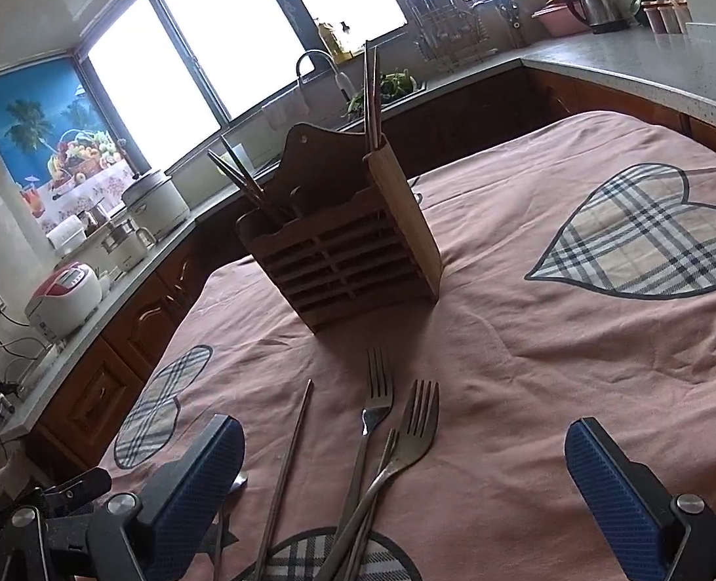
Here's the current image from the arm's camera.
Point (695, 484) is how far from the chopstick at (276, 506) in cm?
Somewhere around 25.1 cm.
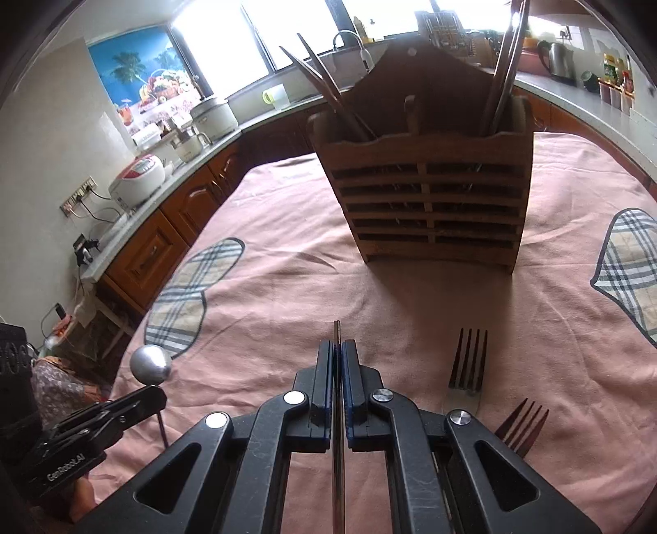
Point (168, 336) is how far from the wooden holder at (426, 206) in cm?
Somewhere around 31.8 cm.
